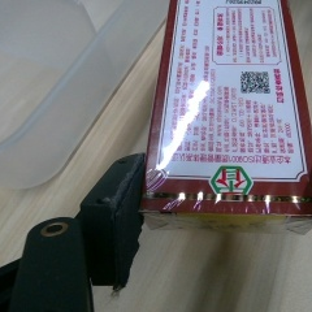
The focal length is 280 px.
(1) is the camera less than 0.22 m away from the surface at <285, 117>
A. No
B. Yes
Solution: B
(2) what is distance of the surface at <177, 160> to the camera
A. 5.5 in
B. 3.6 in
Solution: B
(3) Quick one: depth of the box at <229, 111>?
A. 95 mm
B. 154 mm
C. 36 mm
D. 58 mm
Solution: A
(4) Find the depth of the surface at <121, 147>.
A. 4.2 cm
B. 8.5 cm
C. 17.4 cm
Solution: C
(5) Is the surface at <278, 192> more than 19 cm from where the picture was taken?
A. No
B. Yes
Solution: A
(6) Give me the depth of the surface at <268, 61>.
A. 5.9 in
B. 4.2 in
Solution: B
